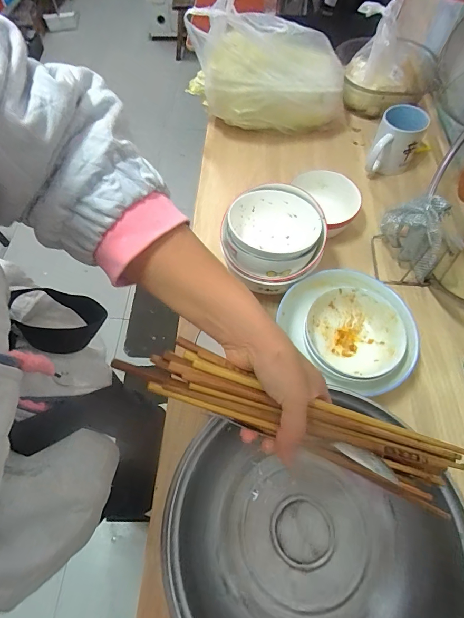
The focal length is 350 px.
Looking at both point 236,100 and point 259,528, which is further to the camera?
point 236,100

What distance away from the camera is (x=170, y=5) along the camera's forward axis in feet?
6.863

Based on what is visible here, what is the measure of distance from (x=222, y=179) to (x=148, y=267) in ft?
1.725

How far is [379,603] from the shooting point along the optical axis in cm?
36.2

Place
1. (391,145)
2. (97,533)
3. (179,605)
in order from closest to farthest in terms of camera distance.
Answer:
1. (179,605)
2. (391,145)
3. (97,533)

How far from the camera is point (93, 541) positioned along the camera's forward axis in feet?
3.357

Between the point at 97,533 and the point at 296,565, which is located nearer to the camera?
the point at 296,565

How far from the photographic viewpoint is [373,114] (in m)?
0.781

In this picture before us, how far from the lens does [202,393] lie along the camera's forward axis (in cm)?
28.0

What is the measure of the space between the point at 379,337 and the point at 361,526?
0.228 metres

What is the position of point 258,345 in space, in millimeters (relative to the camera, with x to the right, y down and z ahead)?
(19, 27, 265)

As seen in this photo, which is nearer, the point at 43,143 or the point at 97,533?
the point at 43,143

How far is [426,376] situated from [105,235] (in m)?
0.489

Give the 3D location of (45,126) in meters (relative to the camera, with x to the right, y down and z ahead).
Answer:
(-0.112, -0.109, 0.206)

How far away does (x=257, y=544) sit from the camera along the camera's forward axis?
385 mm

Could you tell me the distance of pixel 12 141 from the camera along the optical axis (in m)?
0.199

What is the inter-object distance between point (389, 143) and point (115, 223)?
23.36 inches

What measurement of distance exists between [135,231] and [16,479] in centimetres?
23.4

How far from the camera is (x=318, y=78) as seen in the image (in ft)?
2.178

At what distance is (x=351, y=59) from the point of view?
0.797 m

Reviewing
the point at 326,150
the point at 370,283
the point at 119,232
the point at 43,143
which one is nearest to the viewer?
the point at 43,143

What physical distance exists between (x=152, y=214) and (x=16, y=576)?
1.013 feet

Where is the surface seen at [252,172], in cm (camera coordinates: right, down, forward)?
(4.3, -29.0, 74.6)
